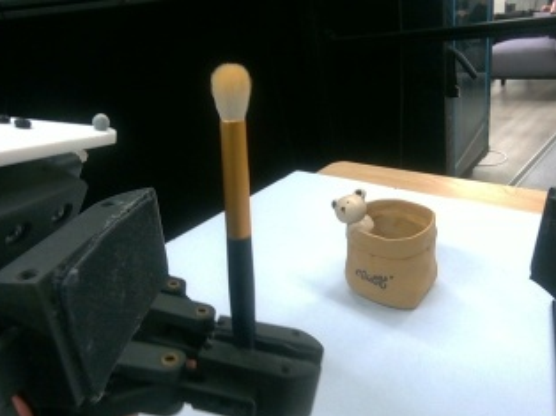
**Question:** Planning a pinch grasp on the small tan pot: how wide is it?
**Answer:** ~7.5 centimetres

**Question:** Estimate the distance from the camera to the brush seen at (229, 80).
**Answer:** ~9.9 centimetres

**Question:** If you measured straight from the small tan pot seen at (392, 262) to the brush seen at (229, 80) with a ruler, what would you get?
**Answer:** ~24.6 centimetres

